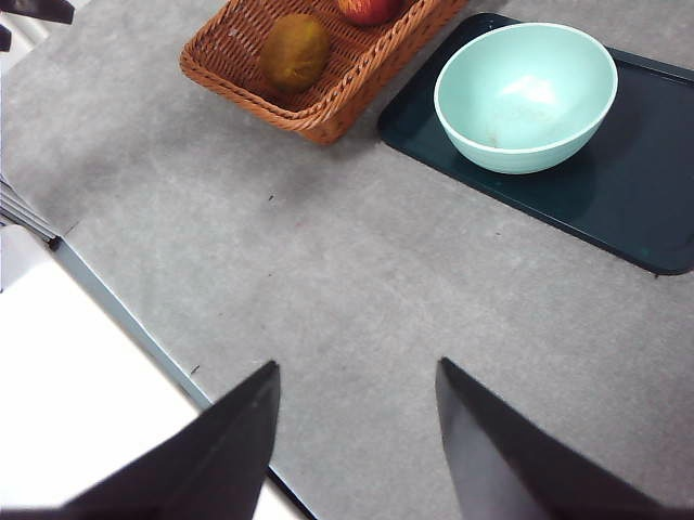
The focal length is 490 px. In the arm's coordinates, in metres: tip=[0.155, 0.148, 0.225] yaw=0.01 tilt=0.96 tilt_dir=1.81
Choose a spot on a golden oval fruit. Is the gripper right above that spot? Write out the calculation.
Golden oval fruit: pixel (293, 50)
Spot straight below the gripper: (461, 482)
Gap right in the image ≈ -0.103 m
Gap up in the image ≈ 0.347 m
Image right, in the arm's axes = (cos(yaw), sin(yaw)) = (cos(0.01), sin(0.01)) = (1.000, 0.010)
Image up, in the arm's axes = (-sin(yaw), cos(yaw)) = (-0.010, 1.000)
Move = gap right * image right + gap up * image up = -0.103 * (1.000, 0.010) + 0.347 * (-0.010, 1.000) = (-0.106, 0.346) m
New position = tip + move = (0.155, 0.148) + (-0.106, 0.346) = (0.049, 0.494) m
Length of the move = sqrt((-0.106)^2 + 0.346^2) = 0.362 m
Lined up (within 0.02 m)? 0.362 >= 0.02, so no
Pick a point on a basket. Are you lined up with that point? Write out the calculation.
Basket: pixel (326, 115)
Spot straight below the gripper: (461, 482)
Gap right in the image ≈ -0.066 m
Gap up in the image ≈ 0.253 m
Image right, in the arm's axes = (cos(yaw), sin(yaw)) = (cos(0.01), sin(0.01)) = (1.000, 0.010)
Image up, in the arm's axes = (-sin(yaw), cos(yaw)) = (-0.010, 1.000)
Move = gap right * image right + gap up * image up = -0.066 * (1.000, 0.010) + 0.253 * (-0.010, 1.000) = (-0.069, 0.252) m
New position = tip + move = (0.155, 0.148) + (-0.069, 0.252) = (0.086, 0.400) m
Length of the move = sqrt((-0.069)^2 + 0.252^2) = 0.261 m
Lined up (within 0.02 m)? 0.261 >= 0.02, so no
